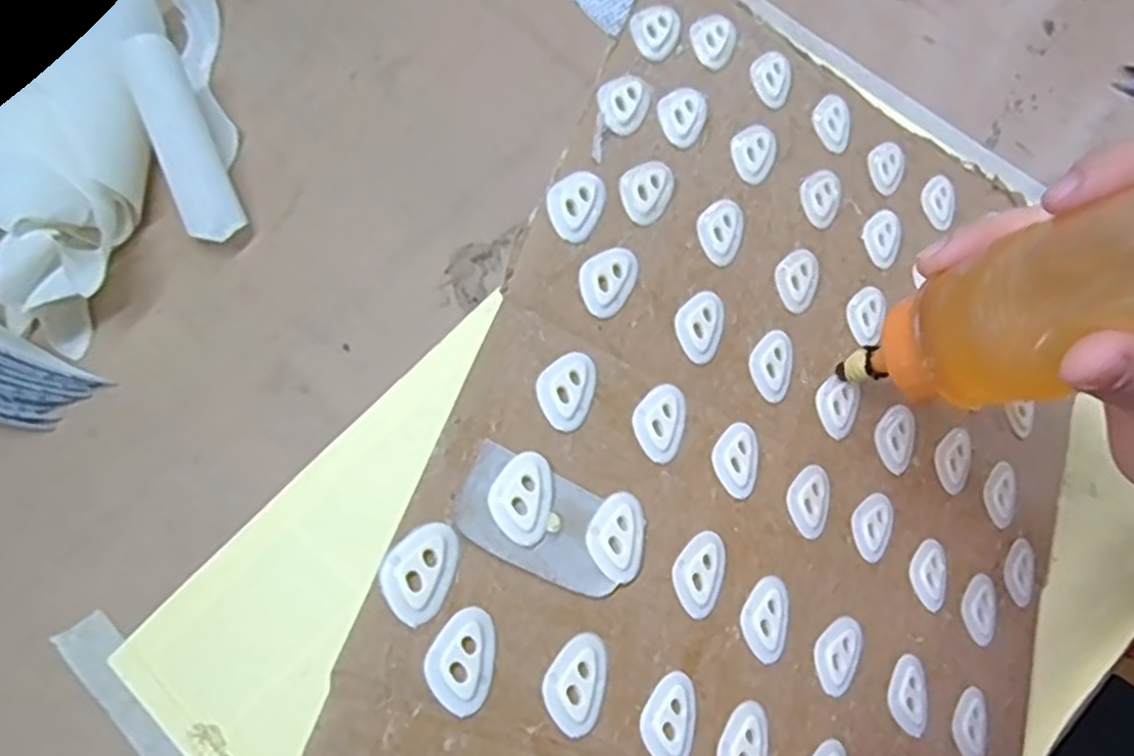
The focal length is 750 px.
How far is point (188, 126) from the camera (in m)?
0.356
